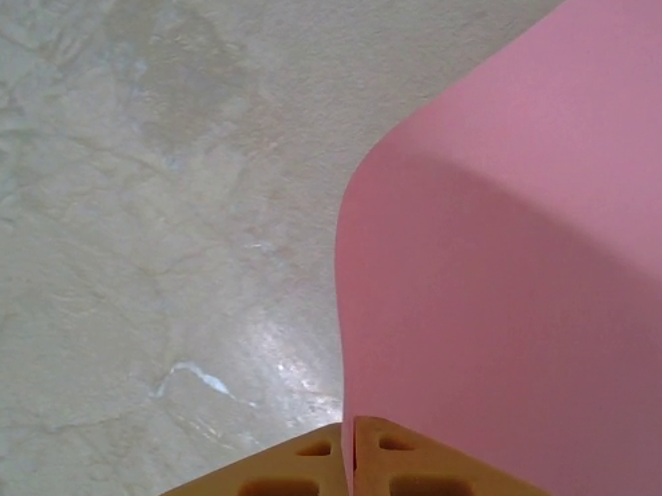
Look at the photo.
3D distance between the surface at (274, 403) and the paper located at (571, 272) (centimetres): 8.3
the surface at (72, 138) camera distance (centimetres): 19.1
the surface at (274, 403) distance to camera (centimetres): 14.2
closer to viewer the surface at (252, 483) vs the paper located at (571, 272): surface at (252, 483)
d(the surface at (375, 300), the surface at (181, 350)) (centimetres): 6.4
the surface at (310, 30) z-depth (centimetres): 15.1
